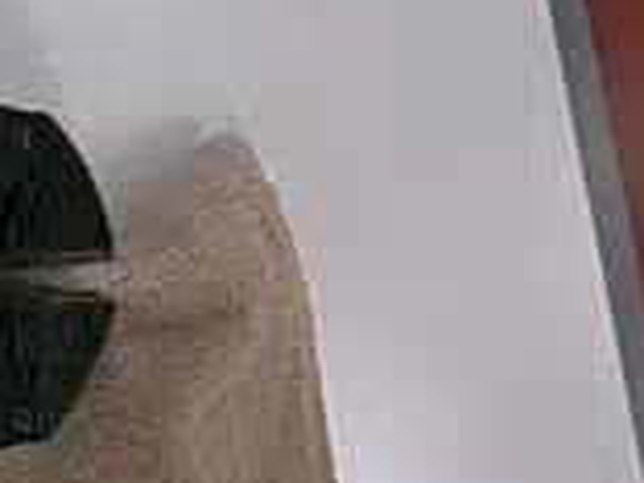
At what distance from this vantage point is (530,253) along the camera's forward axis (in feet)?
1.30

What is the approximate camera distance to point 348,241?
0.33 metres

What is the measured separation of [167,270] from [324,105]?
9.2 cm

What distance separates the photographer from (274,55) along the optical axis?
0.31 metres

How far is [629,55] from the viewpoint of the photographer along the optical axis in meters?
2.26

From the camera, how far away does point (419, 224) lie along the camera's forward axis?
0.35 metres

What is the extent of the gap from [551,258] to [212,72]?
7.53 inches

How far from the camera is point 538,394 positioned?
15.65 inches

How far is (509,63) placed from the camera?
387mm

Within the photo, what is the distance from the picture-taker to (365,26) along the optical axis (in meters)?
0.34

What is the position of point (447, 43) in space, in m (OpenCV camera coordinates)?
(0.052, -0.080, 0.363)

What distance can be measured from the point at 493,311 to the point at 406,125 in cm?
9.0

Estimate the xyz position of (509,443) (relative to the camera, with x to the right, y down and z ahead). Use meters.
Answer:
(0.082, 0.089, 0.382)

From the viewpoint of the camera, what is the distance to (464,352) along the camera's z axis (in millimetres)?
366

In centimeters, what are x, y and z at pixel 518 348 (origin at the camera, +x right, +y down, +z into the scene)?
(8.7, 4.7, 38.8)
